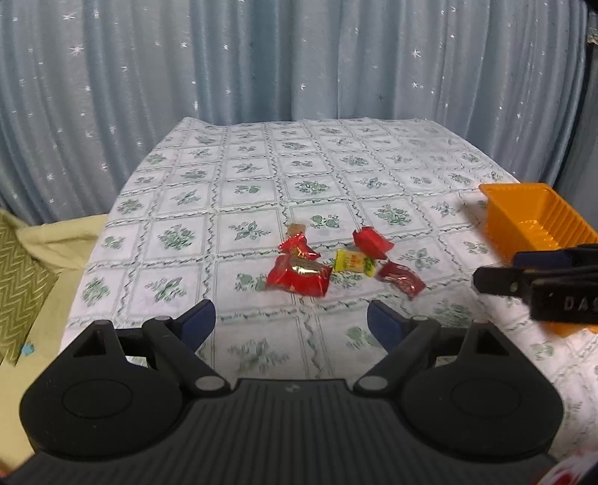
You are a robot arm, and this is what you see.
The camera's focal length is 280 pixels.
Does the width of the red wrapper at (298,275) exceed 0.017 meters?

Yes

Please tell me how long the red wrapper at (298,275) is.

The true length of the red wrapper at (298,275), not its pixel size, is 0.060 meters.

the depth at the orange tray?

The orange tray has a depth from the camera of 0.370 meters.

